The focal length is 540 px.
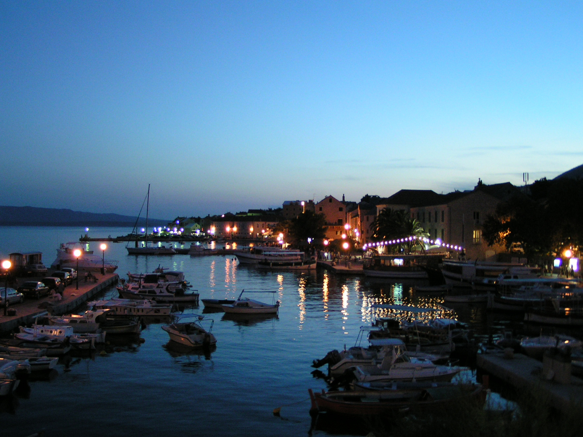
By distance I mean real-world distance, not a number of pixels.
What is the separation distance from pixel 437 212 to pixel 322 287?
2444 cm

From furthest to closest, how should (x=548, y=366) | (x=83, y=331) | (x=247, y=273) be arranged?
(x=247, y=273)
(x=83, y=331)
(x=548, y=366)

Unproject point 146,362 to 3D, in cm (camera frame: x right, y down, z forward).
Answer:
(-709, 705, 2634)

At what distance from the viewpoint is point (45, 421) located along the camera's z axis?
60.7 ft

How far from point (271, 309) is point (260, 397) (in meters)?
18.8

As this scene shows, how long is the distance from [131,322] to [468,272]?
34.2 metres

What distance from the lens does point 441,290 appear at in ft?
179

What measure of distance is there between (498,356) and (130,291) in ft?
107

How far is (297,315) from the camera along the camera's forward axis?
131 ft

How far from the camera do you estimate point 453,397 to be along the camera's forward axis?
1330cm

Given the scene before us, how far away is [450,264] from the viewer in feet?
187

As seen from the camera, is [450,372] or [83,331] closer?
[450,372]

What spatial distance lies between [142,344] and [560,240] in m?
41.1

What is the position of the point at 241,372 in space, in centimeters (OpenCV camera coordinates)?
(-228, 707, 2467)

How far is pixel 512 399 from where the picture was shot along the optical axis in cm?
1972

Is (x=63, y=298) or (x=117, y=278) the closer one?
(x=63, y=298)

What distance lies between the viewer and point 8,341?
27.1 metres

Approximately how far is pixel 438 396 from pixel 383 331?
10173 millimetres

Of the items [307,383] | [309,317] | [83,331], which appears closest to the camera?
[307,383]

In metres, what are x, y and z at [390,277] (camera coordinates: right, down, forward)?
(12.17, 7.24, 66.06)

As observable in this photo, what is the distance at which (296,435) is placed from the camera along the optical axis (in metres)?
17.7

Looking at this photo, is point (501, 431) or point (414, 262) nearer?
point (501, 431)

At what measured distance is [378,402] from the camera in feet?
60.6
